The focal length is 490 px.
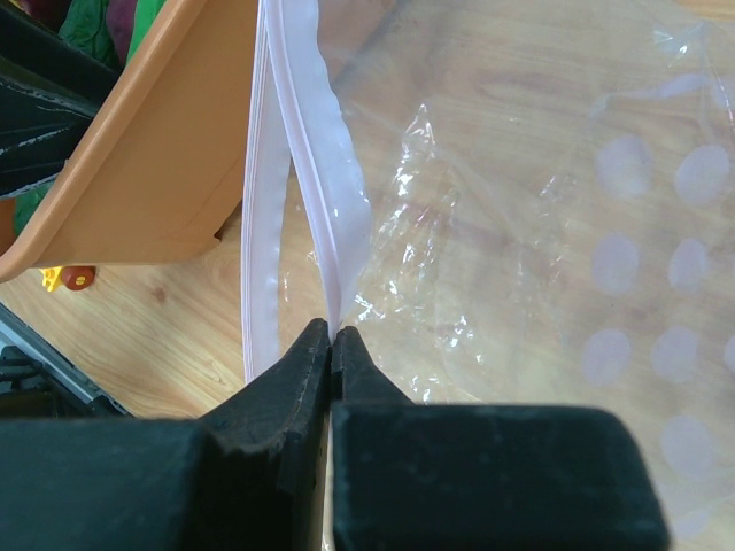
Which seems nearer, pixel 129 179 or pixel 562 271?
pixel 129 179

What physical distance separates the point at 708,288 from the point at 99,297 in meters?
0.49

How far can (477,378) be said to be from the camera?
12.38 inches

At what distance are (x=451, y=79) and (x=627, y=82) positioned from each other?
0.10 metres

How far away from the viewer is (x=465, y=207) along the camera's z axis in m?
0.32

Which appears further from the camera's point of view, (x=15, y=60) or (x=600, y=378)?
(x=600, y=378)

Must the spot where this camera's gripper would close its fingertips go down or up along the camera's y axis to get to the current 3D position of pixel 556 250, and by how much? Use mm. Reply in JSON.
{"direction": "up", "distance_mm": 32}

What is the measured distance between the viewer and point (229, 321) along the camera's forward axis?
1.320ft

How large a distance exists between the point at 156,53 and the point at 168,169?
8.4 centimetres

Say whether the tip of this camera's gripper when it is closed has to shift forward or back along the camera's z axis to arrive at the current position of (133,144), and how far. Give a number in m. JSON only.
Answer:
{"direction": "forward", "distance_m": 0.098}

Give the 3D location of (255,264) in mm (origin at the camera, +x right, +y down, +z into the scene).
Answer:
(-41, -4, 179)

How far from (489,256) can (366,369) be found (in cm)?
22.5

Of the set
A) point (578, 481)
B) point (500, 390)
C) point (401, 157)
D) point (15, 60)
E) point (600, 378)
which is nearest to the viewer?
point (578, 481)

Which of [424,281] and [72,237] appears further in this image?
[424,281]

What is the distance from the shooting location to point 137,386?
0.45 metres

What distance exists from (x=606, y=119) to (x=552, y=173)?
41 mm

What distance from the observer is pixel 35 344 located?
519 mm

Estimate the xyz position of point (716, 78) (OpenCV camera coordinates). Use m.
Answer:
(0.185, -0.105, 0.264)

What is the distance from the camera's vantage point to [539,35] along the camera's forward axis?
30.3 centimetres

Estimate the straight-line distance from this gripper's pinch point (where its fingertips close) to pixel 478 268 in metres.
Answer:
0.19

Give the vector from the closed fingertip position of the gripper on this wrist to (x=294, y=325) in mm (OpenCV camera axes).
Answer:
(-46, 21, 227)

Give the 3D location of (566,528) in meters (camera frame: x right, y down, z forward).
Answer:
(0.012, 0.015, 0.029)

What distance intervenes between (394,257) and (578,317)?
4.78 inches

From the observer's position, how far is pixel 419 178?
0.33 metres

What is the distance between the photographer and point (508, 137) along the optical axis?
31.0 centimetres

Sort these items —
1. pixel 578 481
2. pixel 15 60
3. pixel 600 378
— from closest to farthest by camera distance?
pixel 578 481 < pixel 15 60 < pixel 600 378

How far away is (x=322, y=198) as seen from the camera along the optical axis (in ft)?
0.44
